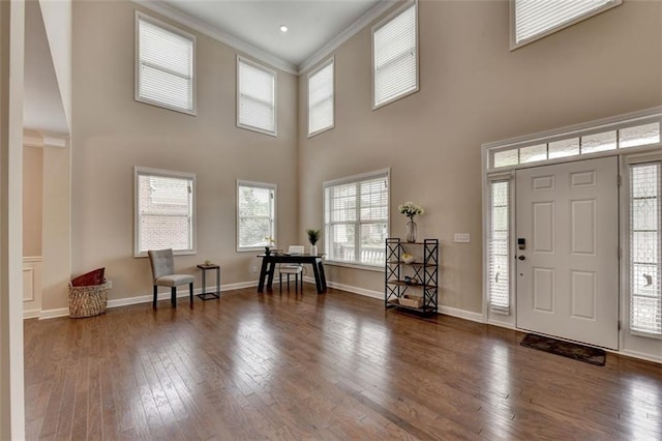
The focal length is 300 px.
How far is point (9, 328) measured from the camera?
111 cm

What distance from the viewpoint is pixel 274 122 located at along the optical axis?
7.07 metres

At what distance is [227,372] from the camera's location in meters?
2.73

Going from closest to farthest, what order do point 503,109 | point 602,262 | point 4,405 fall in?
point 4,405 < point 602,262 < point 503,109

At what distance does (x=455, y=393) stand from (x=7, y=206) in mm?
2865

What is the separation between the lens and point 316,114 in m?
6.97

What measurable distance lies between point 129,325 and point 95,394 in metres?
1.84

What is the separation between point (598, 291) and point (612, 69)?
2316mm

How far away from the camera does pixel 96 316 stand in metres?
4.40

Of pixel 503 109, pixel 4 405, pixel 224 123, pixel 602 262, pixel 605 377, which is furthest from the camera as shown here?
pixel 224 123

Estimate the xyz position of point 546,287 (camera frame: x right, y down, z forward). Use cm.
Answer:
(256, 79, 358)

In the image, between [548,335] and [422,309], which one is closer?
[548,335]

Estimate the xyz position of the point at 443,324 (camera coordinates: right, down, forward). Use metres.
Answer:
(1.50, 1.39, 4.04)

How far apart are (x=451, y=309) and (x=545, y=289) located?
1.24m

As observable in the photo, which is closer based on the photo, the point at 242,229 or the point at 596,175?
the point at 596,175

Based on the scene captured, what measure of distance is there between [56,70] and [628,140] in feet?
18.3

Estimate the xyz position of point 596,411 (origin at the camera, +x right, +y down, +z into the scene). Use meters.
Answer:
(1.88, 1.36, 2.14)

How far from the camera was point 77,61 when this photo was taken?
15.2ft

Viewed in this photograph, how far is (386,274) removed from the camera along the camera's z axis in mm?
4883

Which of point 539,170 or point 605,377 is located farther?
point 539,170

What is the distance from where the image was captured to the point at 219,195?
6113mm

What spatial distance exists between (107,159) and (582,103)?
21.6 feet

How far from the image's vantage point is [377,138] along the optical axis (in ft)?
18.2
